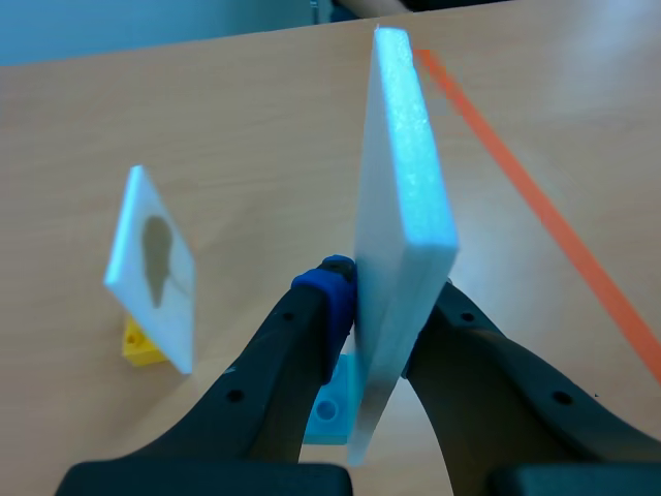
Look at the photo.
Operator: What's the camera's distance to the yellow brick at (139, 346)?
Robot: about 25.2 centimetres
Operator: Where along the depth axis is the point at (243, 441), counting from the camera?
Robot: about 5.9 centimetres
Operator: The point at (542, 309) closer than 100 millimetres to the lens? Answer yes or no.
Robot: no
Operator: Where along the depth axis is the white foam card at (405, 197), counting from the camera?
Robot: about 6.1 centimetres
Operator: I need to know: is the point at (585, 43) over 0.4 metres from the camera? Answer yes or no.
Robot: yes
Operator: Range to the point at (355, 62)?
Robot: about 47.6 centimetres
